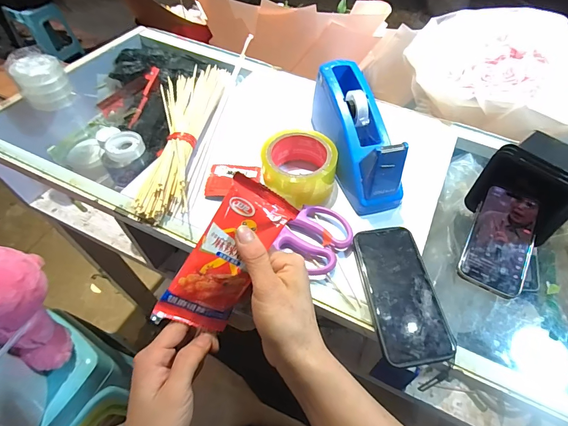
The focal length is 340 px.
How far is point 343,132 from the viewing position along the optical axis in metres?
0.441

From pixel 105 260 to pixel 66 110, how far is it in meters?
0.388

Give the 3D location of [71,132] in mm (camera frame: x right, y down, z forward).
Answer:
(-395, -152, 678)

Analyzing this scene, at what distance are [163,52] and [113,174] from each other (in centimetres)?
27.1

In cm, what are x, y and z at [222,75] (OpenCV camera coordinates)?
(-10.7, -24.8, 61.7)

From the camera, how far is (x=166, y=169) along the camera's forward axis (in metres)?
0.467

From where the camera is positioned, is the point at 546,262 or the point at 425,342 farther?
the point at 546,262

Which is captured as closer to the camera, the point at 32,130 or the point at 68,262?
the point at 32,130

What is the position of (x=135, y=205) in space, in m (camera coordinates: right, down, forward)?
(-0.184, -0.010, 0.448)

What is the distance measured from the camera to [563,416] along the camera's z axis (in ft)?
1.026

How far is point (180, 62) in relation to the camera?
0.686m

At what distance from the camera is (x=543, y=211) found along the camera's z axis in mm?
386

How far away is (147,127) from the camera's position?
1.972 ft

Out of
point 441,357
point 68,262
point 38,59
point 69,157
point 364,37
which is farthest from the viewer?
point 68,262

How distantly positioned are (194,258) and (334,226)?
20.8 cm

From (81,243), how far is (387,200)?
725 millimetres

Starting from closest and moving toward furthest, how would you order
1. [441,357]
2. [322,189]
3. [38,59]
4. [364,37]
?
[441,357] → [322,189] → [38,59] → [364,37]

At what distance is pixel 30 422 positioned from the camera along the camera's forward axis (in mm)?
603

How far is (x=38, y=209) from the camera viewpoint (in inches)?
26.98

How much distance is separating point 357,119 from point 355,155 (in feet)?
0.162

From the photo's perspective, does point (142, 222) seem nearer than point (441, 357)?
No

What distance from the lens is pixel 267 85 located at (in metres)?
0.672

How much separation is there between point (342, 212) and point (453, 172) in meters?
0.215
